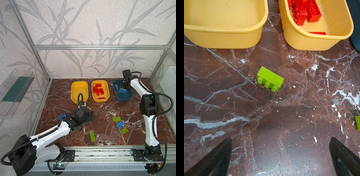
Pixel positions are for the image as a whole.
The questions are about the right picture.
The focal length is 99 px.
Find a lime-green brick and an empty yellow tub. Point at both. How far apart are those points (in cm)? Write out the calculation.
Lime-green brick: at (269, 79), depth ≈ 18.5 cm
Empty yellow tub: at (208, 36), depth ≈ 16.2 cm
Offset across the image ≈ 11.6 cm
Depth offset = 18.5 - 16.2 = 2.3 cm
Straight-line distance = √(offset across the image² + depth offset²) = √(11.6² + 2.3²) = 11.8 cm
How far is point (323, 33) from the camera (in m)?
0.255
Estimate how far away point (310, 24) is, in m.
0.284
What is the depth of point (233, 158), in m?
0.167
